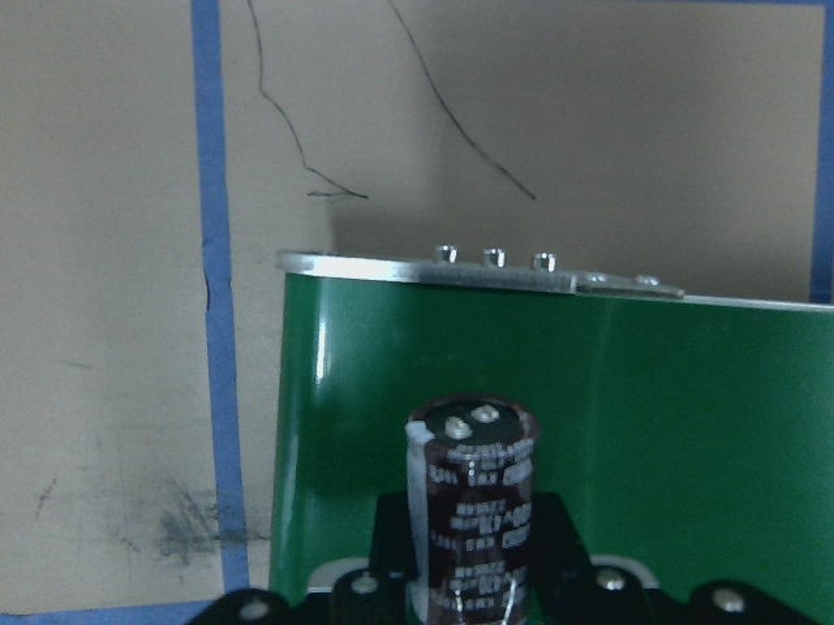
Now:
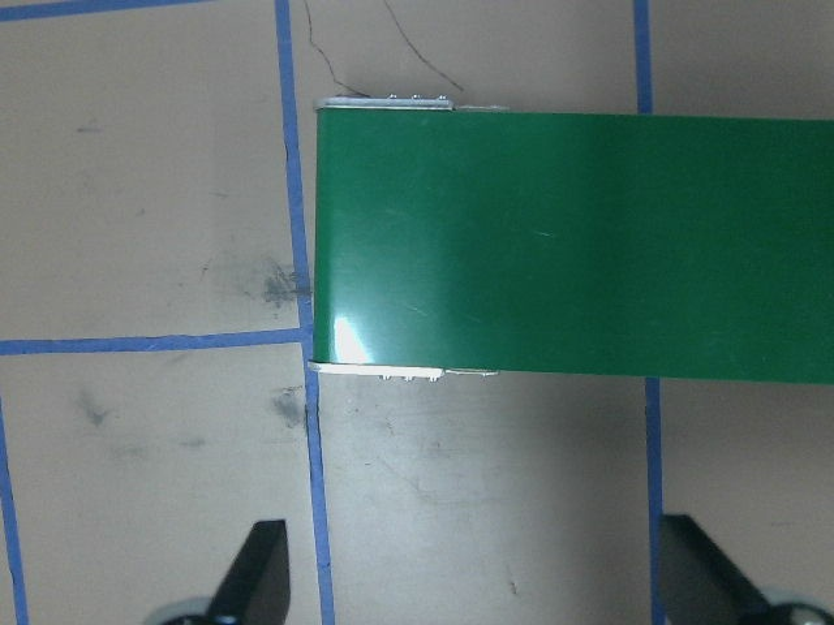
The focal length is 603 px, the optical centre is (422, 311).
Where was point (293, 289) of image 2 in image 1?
[215, 534]
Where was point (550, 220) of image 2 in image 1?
[732, 500]
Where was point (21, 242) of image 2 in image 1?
out of view
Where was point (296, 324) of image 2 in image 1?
[218, 592]
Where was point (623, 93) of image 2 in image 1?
[787, 221]
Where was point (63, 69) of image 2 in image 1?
out of view
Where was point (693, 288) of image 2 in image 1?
out of view
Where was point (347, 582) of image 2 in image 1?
out of view
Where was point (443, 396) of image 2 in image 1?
out of view
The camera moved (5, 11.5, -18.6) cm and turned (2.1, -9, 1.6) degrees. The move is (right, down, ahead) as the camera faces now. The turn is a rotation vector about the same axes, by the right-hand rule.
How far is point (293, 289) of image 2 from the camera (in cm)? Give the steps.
Same point in image 1: (215, 534)
Lens distortion: small
With the camera's turn undone = (215, 534) rotated by (-2.1, 9, -1.6) degrees = (320, 554)
Disparity in y = 554 - 289 = 265 px
Pixels from centre = 554 - 311 = 243 px
Depth = (focal length · move down - pixels from centre · move ahead) / disparity = (603 · 11.5 - 243 · (-18.6)) / 265 = (6934.5 - (-4519.8)) / 265 = 11454.3 / 265 = 43.2 cm
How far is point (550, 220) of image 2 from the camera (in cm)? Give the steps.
Same point in image 1: (732, 500)
Lens distortion: small
With the camera's turn undone = (732, 500) rotated by (-2.1, 9, -1.6) degrees = (875, 534)
Disparity in x = 875 - 550 = 325 px
Pixels from centre = 875 - 422 = 453 px
Depth = (focal length · move right - pixels from centre · move ahead) / disparity = (603 · 5 - 453 · (-18.6)) / 325 = (3015 - (-8425.8)) / 325 = 11440.8 / 325 = 35.2 cm
